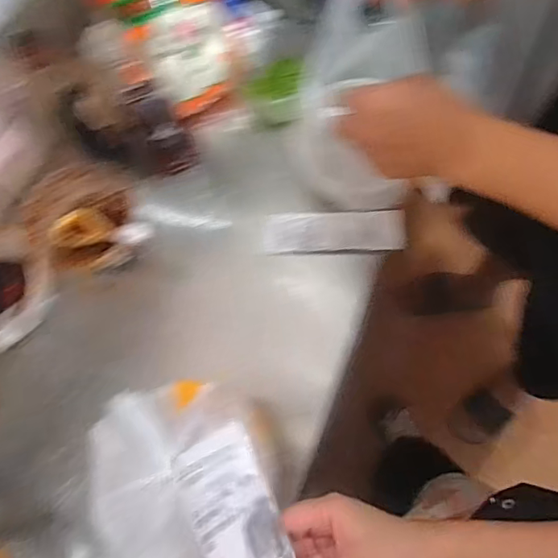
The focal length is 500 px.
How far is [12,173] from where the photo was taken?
0.730 meters

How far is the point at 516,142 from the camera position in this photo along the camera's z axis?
1.104 feet

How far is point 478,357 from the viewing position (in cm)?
130.0

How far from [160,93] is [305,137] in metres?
0.219

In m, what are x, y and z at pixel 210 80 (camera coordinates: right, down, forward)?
(-0.094, -0.285, 0.710)

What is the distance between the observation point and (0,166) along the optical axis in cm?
71.6

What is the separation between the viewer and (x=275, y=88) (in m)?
0.749

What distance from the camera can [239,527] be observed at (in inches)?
14.73

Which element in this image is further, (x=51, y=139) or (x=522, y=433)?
(x=522, y=433)

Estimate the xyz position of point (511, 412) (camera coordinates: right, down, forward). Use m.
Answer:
(0.608, 0.341, 1.279)

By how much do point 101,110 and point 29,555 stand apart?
1.723ft

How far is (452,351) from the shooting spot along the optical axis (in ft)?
4.303

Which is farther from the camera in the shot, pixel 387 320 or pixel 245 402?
pixel 387 320

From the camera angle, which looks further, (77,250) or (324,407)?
(77,250)

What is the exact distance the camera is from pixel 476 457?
1.270 meters

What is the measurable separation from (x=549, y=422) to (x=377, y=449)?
45.3cm

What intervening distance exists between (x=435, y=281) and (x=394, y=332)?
0.175m

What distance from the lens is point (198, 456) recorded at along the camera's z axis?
14.59 inches

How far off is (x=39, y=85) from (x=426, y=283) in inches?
38.49

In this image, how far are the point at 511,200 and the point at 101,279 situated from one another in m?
0.544

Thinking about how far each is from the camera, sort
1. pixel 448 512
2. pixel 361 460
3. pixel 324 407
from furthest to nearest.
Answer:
pixel 361 460
pixel 448 512
pixel 324 407

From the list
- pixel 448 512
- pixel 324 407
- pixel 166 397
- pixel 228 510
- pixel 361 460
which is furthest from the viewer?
pixel 361 460

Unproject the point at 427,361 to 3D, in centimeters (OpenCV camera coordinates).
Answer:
(39.6, 21.2, 131.3)
